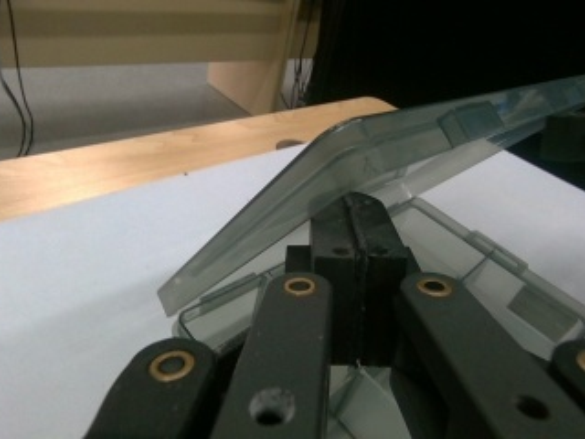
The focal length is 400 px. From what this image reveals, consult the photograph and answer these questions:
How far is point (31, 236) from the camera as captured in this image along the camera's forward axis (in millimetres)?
241

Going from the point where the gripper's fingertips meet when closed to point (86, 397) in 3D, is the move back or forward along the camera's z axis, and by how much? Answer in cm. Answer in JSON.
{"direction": "forward", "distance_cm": 6.4}

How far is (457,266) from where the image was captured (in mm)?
238

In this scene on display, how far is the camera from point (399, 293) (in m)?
0.069

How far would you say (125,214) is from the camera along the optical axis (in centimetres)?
27.3

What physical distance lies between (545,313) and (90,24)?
1459 millimetres

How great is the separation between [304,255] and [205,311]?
0.344 feet

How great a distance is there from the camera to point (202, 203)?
0.299 m

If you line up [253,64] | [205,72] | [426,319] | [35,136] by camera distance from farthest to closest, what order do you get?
[205,72]
[253,64]
[35,136]
[426,319]

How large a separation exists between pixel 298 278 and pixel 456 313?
27 mm

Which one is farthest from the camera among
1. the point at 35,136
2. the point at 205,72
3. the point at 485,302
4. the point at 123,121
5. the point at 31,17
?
the point at 205,72

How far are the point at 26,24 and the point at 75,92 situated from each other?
29.66 inches

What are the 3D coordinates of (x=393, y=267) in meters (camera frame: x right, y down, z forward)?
(0.019, 0.009, 0.074)

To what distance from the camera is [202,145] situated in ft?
1.342

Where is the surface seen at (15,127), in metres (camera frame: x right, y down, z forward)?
(-1.084, -0.362, 1.566)

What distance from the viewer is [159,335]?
20.6cm

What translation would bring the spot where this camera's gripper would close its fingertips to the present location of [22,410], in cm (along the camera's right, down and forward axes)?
(-12.5, 7.8, 5.6)

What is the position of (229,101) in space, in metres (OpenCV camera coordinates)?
(-0.333, -0.624, 2.108)

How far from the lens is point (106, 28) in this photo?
1290 millimetres

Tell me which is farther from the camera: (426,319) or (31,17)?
(31,17)

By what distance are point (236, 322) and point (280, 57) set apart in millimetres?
1738

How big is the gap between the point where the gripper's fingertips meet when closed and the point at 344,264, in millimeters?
37

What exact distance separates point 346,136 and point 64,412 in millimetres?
169

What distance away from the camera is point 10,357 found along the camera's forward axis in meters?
0.183

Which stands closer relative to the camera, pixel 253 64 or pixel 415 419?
pixel 415 419

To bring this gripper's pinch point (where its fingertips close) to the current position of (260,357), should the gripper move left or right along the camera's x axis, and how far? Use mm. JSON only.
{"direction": "left", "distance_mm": 17}

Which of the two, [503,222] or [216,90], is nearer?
[503,222]
